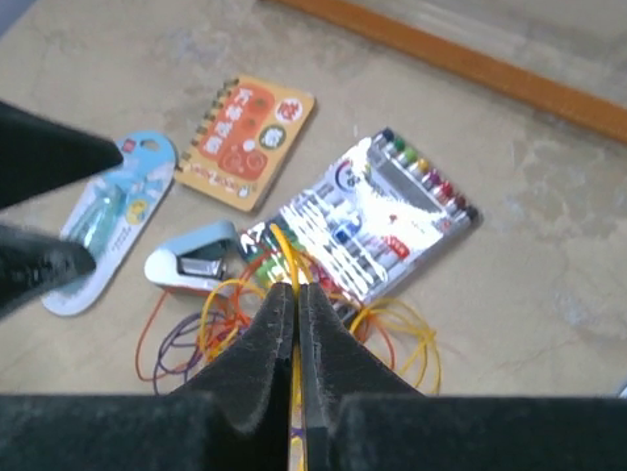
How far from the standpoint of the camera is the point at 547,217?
0.364 meters

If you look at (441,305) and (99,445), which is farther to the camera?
(441,305)

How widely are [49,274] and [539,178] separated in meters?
0.302

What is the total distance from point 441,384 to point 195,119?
29.3cm

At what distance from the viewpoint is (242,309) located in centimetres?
40.2

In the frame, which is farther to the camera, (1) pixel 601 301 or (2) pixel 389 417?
(1) pixel 601 301

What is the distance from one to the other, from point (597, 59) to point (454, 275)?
18.2 cm

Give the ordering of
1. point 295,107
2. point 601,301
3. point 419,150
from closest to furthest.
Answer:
point 601,301 < point 419,150 < point 295,107

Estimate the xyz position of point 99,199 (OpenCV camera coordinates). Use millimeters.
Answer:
(-180, -30, 476)

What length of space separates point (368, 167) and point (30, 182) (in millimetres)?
217

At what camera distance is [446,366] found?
13.72 inches

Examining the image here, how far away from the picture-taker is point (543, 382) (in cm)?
32.9

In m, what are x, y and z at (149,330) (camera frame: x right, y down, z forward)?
(-0.122, 0.070, 0.420)

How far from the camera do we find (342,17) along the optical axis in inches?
17.55

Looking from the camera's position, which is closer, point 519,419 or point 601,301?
point 519,419

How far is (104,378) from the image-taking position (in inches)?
16.39

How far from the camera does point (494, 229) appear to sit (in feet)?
1.219

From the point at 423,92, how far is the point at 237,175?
6.02 inches

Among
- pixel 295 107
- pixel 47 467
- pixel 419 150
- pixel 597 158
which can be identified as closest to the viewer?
pixel 47 467

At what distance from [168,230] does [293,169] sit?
0.362 feet

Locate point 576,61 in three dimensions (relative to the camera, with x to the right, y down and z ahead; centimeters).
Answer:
(18.2, -12.1, 39.7)

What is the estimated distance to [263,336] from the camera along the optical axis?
103 millimetres

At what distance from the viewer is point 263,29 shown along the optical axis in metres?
0.498
